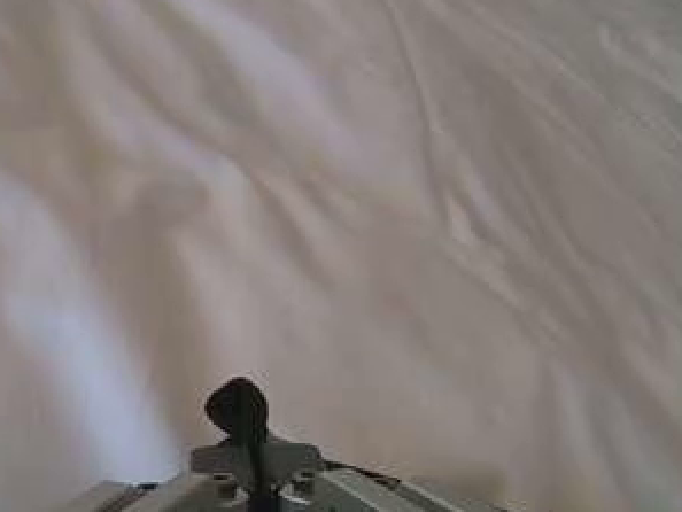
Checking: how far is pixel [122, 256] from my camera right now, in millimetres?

279 mm

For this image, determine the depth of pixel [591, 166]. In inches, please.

23.7 in

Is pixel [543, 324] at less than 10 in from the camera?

no

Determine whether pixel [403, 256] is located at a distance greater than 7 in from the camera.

yes

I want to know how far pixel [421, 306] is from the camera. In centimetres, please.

33.5 cm

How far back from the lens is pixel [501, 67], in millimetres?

652 mm

